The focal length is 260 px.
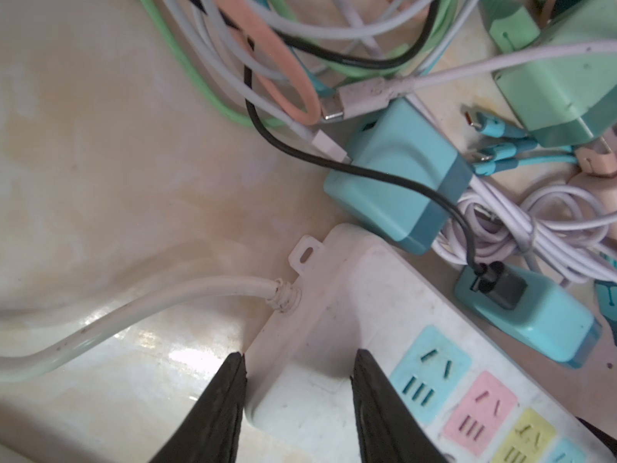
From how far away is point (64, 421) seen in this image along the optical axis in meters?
0.098

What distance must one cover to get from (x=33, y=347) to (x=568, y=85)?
0.741 feet

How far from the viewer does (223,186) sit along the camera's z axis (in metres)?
0.099

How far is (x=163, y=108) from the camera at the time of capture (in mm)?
87

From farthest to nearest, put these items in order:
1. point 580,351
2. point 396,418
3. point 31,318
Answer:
point 580,351 → point 31,318 → point 396,418

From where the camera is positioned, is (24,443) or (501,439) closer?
(24,443)

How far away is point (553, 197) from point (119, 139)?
213mm

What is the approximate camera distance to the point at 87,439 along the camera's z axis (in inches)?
4.01

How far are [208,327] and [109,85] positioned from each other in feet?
0.297

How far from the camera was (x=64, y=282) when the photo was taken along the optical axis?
0.088m

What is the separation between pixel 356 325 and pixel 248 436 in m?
0.085

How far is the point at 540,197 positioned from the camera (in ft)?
0.491

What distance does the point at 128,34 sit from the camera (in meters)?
0.079

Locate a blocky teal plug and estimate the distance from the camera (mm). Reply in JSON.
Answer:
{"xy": [531, 316], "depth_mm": 110}

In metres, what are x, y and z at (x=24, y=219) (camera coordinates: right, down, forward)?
(-0.094, -0.004, 0.081)

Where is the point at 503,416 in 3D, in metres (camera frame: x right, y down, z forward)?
(0.082, 0.073, 0.117)

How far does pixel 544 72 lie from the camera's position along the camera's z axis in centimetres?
10.8

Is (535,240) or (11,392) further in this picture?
(535,240)
